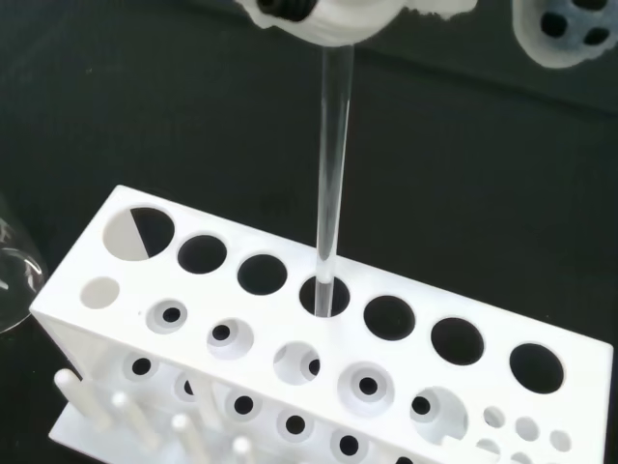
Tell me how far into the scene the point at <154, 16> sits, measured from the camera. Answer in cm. 49.4 cm
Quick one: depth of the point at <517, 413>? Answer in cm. 22.7 cm
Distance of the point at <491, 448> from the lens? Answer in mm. 223 mm
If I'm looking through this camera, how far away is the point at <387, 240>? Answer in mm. 373 mm
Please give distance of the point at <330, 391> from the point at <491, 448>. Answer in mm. 63 mm
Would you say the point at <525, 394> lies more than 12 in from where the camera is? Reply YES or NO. NO
